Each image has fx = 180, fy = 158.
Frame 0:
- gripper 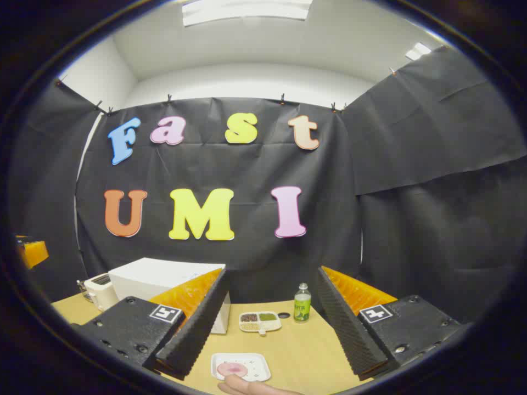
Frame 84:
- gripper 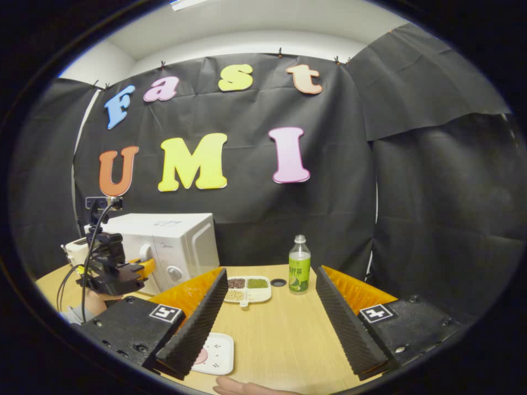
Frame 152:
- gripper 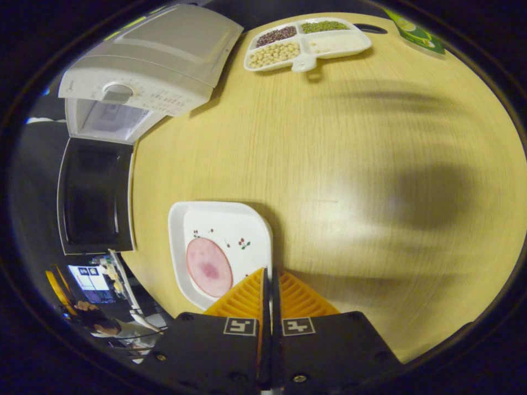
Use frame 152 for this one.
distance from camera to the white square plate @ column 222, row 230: 181 millimetres
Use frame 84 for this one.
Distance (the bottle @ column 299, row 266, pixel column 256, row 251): 370 millimetres
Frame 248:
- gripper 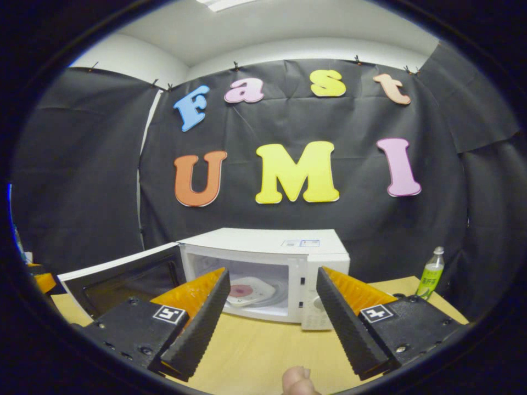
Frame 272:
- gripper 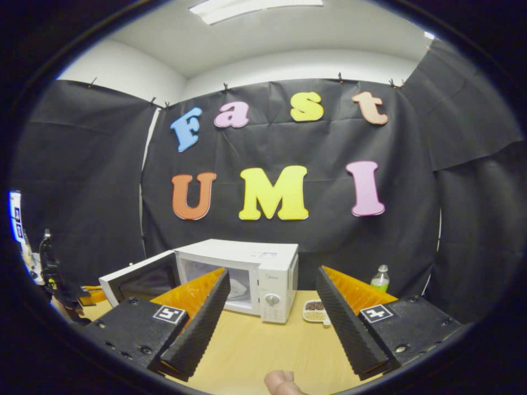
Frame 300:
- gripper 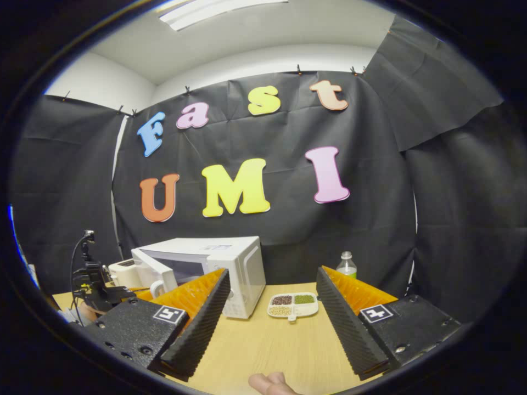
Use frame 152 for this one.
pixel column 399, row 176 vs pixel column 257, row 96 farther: Pixel column 257, row 96
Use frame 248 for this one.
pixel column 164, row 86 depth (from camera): 922 millimetres
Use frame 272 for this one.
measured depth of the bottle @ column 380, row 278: 400 millimetres
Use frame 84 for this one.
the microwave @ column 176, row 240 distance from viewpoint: 369 millimetres
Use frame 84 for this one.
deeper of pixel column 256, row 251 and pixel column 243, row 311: Pixel column 256, row 251
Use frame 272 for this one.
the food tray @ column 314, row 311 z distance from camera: 471 millimetres
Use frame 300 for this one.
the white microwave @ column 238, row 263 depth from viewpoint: 435 millimetres
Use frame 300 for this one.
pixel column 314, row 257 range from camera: 765 millimetres
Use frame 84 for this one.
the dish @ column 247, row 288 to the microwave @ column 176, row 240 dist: 287 millimetres
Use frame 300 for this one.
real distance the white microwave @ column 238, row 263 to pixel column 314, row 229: 453 millimetres
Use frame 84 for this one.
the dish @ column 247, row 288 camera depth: 491 millimetres
